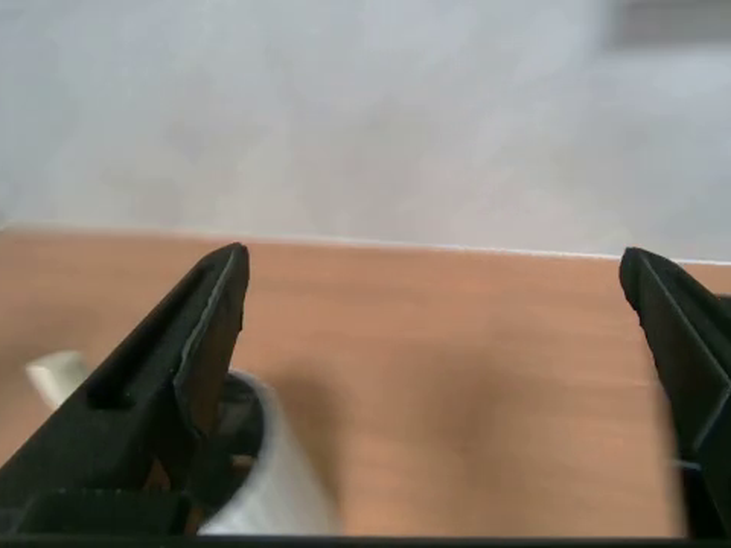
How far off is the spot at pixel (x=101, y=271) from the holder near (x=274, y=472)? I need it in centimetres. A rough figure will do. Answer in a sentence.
The estimated distance from the spot at pixel (x=101, y=271) to the holder near (x=274, y=472) is 82 centimetres.
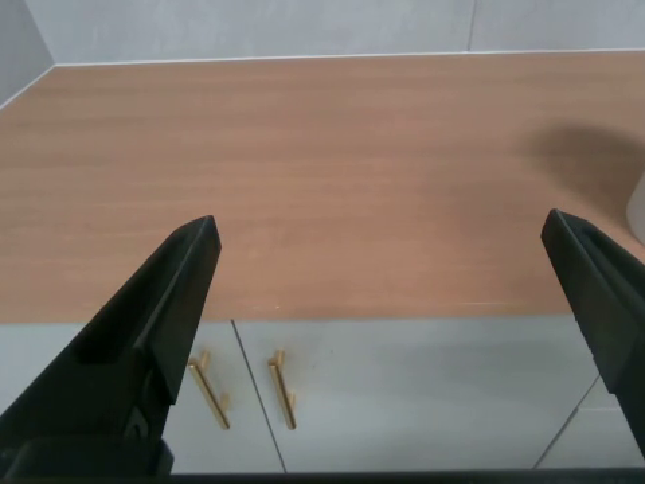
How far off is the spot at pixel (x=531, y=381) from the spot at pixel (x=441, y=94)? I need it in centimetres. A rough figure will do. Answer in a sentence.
The estimated distance from the spot at pixel (x=531, y=381) to the spot at pixel (x=441, y=94) is 46 centimetres.
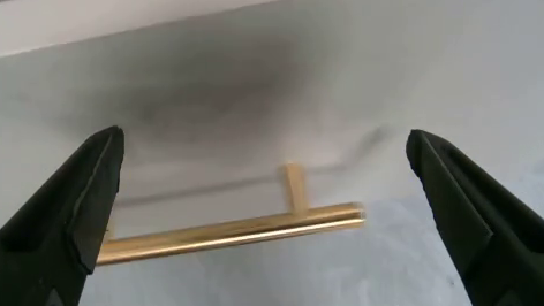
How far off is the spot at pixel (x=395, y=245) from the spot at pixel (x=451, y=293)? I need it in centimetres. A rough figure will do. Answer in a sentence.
The estimated distance from the spot at pixel (x=395, y=245) to the spot at pixel (x=451, y=293) is 10 centimetres.
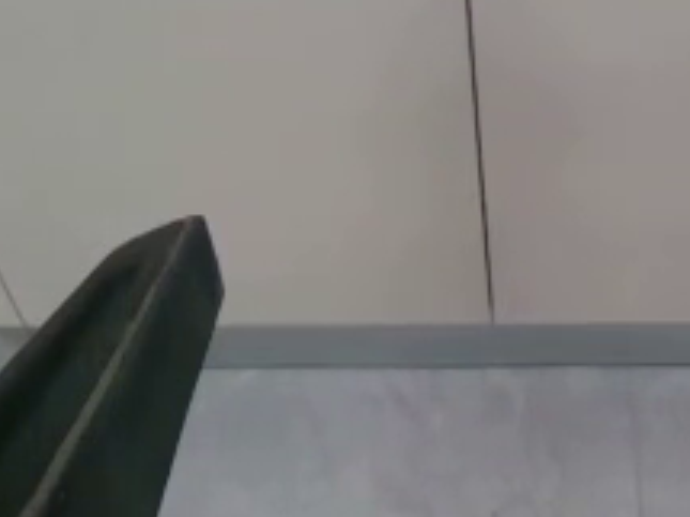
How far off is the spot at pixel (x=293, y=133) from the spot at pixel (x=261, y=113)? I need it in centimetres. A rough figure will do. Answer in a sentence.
The estimated distance from the spot at pixel (x=293, y=133) to the spot at pixel (x=261, y=113) is 3 centimetres.
